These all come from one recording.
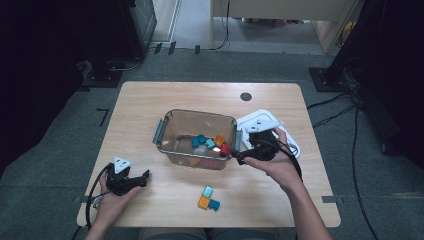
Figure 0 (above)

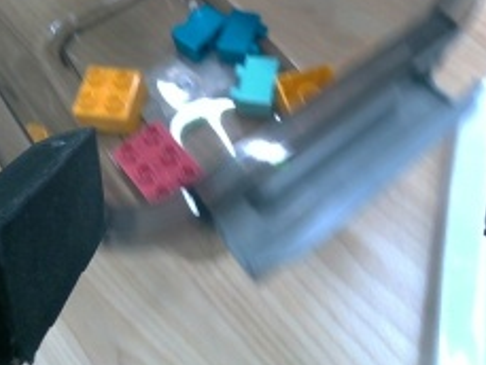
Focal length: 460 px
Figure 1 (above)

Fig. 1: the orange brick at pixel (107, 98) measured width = 0.036 metres
